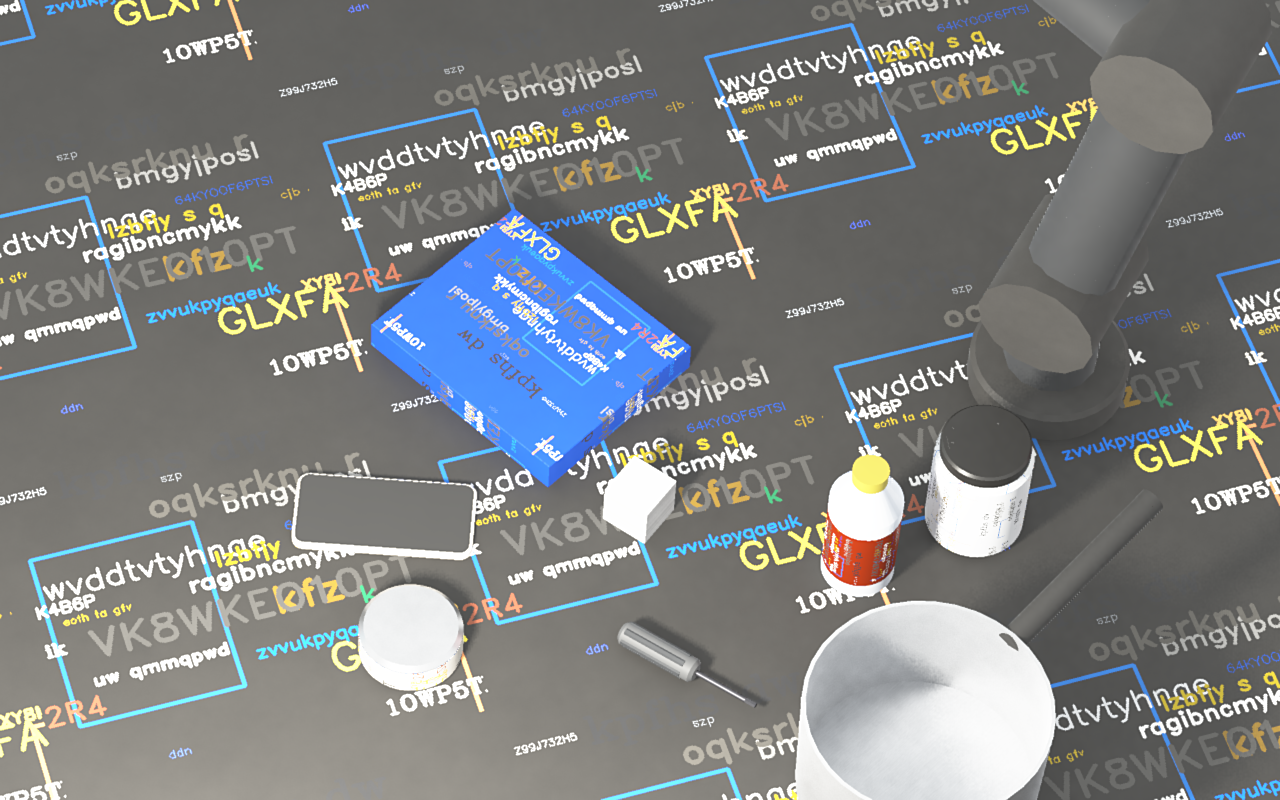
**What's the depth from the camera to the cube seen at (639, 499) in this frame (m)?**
approx. 4.22 meters

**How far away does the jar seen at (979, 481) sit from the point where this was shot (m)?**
approx. 4.16 meters

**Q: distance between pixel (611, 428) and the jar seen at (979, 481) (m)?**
approx. 0.33 meters

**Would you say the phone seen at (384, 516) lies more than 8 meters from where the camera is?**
no

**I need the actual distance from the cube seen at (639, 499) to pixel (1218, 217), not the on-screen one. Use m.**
approx. 0.61 meters

